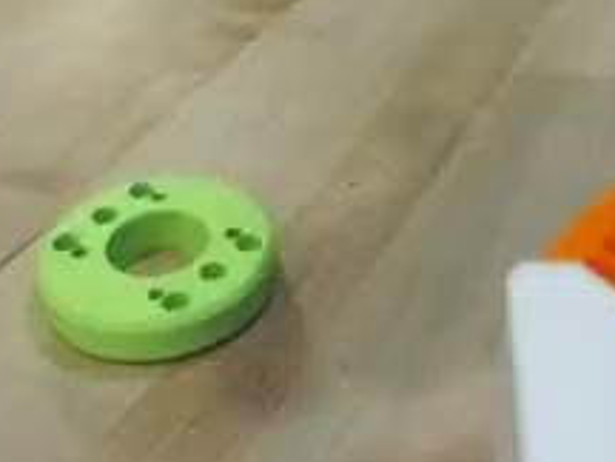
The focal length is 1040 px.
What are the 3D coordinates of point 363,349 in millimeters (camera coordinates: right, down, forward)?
(21, 43, 387)

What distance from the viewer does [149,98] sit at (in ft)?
1.726

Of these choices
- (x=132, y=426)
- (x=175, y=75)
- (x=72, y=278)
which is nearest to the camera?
(x=132, y=426)

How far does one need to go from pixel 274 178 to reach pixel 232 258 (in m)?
0.080

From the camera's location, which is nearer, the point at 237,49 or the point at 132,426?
the point at 132,426

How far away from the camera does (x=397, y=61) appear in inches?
21.18

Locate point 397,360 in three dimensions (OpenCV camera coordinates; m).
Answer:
(0.033, 0.047, 0.381)

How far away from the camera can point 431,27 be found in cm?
56.5

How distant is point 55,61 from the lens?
558 mm

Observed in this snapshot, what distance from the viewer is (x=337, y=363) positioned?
382mm

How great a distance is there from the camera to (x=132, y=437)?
366 millimetres

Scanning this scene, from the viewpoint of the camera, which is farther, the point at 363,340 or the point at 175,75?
the point at 175,75

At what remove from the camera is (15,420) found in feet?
1.234

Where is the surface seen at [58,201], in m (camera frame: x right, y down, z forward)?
(-0.105, -0.014, 0.468)

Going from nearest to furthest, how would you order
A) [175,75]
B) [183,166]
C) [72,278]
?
1. [72,278]
2. [183,166]
3. [175,75]

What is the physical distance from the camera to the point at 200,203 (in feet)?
1.394

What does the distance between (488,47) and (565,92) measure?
0.058 metres

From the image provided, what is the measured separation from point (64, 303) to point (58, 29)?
0.243 metres

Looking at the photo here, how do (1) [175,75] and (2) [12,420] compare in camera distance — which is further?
(1) [175,75]

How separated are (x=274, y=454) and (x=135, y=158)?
0.603 ft

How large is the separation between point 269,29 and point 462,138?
0.480 feet

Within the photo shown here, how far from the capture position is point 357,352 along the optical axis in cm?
38.6

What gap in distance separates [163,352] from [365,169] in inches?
5.26
